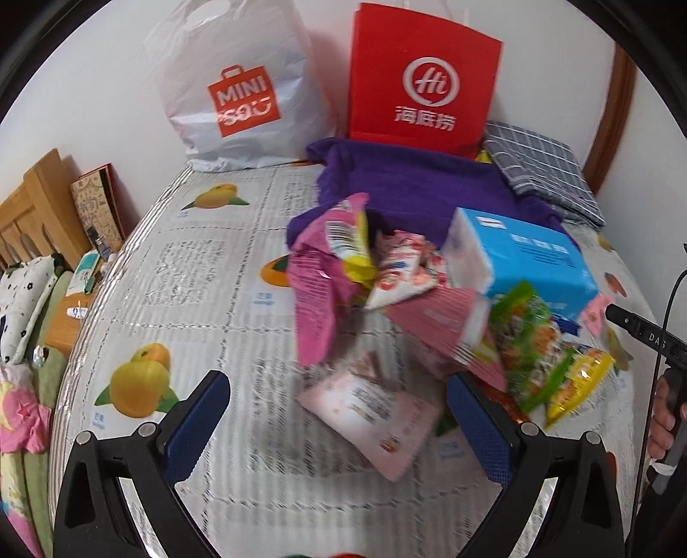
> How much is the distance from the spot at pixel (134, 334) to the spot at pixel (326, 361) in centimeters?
16.6
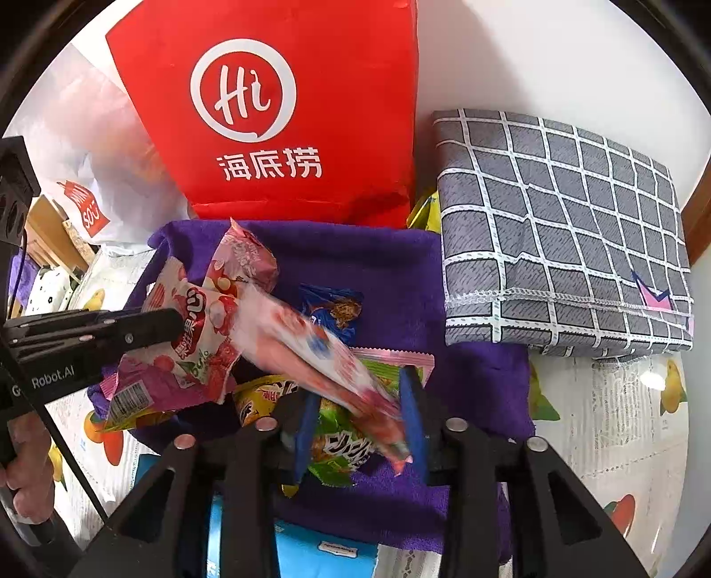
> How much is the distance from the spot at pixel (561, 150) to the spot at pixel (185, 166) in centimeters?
36.4
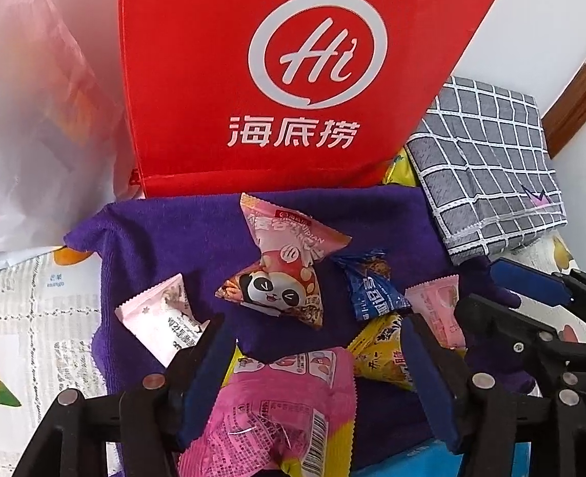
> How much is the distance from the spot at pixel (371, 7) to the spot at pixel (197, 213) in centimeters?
18.8
